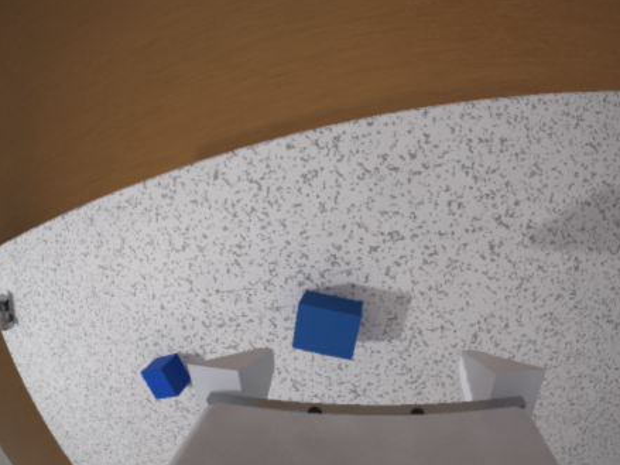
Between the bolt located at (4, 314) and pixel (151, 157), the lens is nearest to the bolt located at (4, 314).
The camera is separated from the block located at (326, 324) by 24.2 cm.
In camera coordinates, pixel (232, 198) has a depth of 27.0 cm.
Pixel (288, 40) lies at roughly 105.5 cm from the camera.
